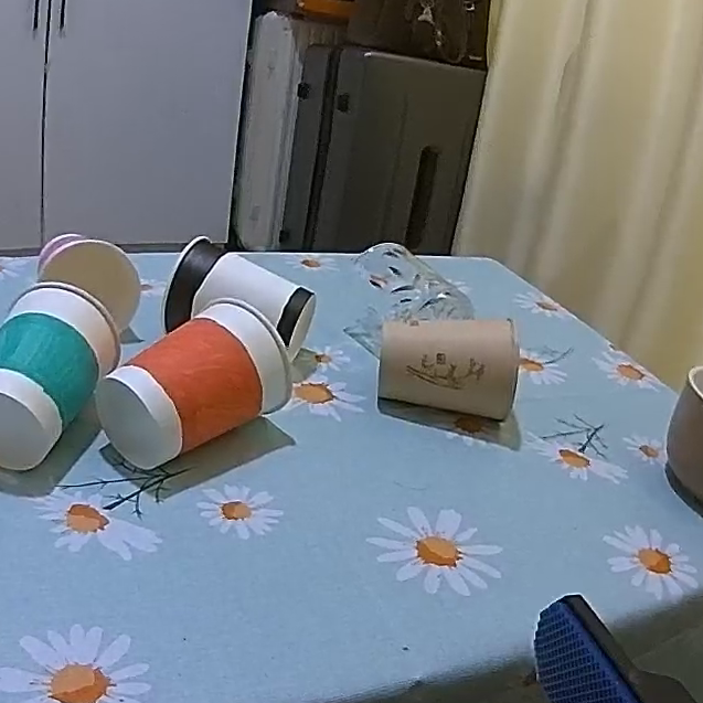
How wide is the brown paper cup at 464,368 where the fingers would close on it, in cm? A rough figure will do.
6
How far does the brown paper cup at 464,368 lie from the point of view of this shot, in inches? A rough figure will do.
16
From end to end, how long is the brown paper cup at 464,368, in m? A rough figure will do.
0.09
